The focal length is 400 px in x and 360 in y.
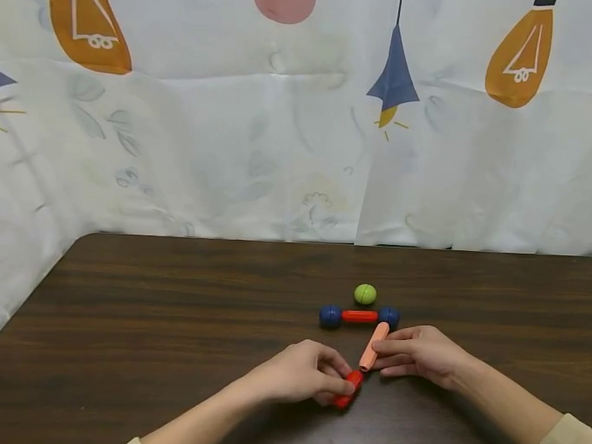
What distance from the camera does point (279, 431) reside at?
1.535 ft

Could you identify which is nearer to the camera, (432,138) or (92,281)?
(432,138)

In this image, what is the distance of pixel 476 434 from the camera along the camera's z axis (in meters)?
0.447

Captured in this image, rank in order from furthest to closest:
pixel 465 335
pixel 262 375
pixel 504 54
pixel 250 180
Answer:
pixel 250 180, pixel 465 335, pixel 504 54, pixel 262 375

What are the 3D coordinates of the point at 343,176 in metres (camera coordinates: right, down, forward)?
(0.080, -0.084, 0.673)

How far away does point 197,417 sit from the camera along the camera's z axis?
0.377 meters

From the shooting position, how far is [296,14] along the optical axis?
0.513 m

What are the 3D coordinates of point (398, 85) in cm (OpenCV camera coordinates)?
(13.1, -19.4, 51.3)

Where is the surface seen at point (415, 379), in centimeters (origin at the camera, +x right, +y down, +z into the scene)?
(16.0, 23.7, 50.9)

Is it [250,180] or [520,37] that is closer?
[520,37]

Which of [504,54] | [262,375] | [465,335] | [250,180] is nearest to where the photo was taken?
[262,375]

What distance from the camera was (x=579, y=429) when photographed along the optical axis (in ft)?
1.119

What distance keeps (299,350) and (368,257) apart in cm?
31.3

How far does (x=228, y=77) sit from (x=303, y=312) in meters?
0.381

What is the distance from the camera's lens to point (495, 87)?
0.491 metres

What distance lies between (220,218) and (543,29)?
56.1 centimetres

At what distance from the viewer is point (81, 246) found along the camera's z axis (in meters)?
0.757

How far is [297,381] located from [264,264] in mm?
322

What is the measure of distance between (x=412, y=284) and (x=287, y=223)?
0.251 m

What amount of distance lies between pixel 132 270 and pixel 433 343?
49.6 cm

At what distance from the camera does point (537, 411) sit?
0.371m

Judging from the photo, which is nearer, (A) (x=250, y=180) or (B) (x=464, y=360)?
(B) (x=464, y=360)

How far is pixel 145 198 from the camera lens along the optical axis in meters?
0.724
